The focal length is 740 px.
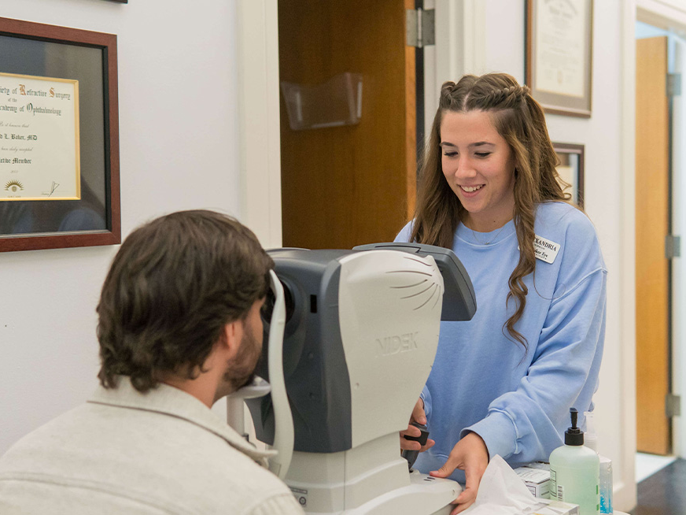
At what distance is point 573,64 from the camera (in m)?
2.79

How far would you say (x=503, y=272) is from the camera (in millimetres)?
1391

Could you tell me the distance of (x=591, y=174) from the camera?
9.63ft

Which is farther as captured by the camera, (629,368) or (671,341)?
(671,341)

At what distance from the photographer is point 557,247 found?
135 cm

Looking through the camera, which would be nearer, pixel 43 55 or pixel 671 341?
pixel 43 55

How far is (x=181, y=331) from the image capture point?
0.76 metres

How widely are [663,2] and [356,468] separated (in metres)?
3.16

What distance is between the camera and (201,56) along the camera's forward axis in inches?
63.8

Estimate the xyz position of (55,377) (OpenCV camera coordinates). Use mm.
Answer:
(-549, 229, 1421)

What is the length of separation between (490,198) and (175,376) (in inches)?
32.7

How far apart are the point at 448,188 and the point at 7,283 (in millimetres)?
868

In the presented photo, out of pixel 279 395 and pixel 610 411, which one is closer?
pixel 279 395

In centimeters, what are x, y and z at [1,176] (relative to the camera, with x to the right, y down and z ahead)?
(-60, -14, 132)

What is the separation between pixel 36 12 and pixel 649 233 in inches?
133

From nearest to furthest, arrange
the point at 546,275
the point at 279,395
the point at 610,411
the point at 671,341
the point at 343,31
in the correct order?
the point at 279,395, the point at 546,275, the point at 343,31, the point at 610,411, the point at 671,341

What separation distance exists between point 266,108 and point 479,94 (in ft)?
1.78

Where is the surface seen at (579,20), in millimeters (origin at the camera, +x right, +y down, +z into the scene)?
(896, -899, 2819)

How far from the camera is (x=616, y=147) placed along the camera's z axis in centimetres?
307

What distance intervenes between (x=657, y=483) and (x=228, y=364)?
3255 mm

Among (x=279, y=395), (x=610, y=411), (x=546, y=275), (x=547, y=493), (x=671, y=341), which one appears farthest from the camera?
(x=671, y=341)

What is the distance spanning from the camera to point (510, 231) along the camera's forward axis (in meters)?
1.42

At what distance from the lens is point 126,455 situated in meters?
0.70
